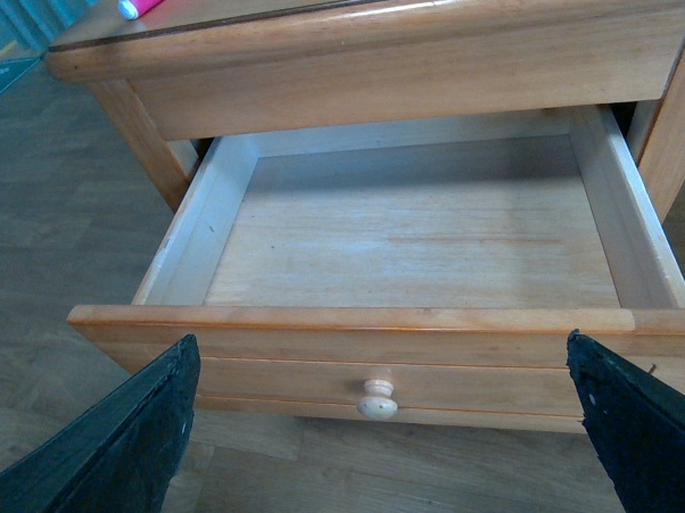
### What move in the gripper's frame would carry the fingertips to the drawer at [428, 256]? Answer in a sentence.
Using the gripper's own axes, the move from the fingertips to the drawer at [428, 256] is 6.7 cm to the right, 13.1 cm down and 25.3 cm forward.

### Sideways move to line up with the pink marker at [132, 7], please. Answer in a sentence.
I need to move sideways to line up with the pink marker at [132, 7], and the move is 15.1 cm to the left.

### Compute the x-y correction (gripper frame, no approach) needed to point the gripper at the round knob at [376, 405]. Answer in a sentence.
Aligning the claw with the round knob at [376, 405] in gripper coordinates takes 1.3 cm to the right and 14.3 cm down.

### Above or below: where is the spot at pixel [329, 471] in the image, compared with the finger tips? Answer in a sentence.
In the image, the spot at pixel [329, 471] is below the finger tips.

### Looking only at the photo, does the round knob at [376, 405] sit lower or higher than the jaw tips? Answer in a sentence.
The round knob at [376, 405] is lower in the photo.

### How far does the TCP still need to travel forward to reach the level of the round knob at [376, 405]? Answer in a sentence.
The along-axis distance from the fingertips to the round knob at [376, 405] works out to 10.6 cm.

